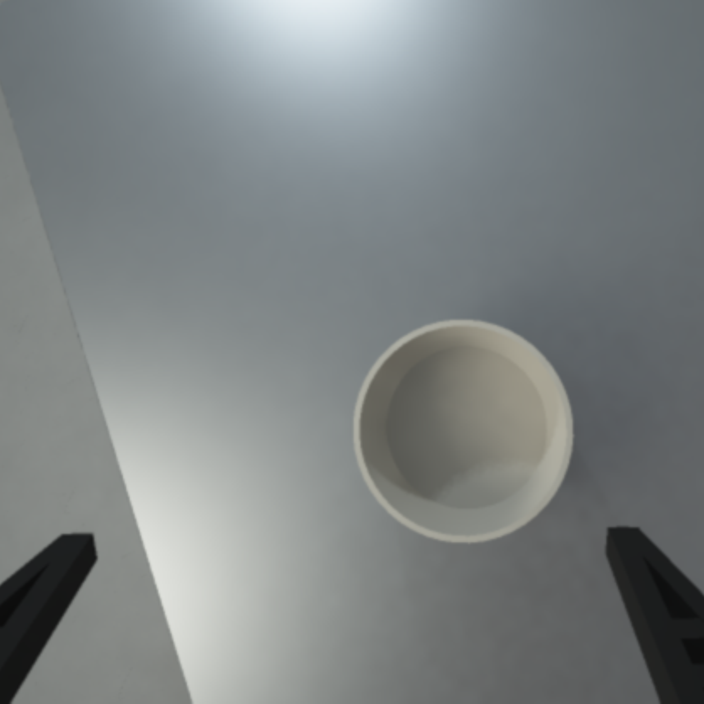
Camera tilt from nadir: 12°
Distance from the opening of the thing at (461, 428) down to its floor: 39 millimeters
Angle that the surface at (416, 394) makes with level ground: 0°
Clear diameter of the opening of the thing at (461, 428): 94 millimeters
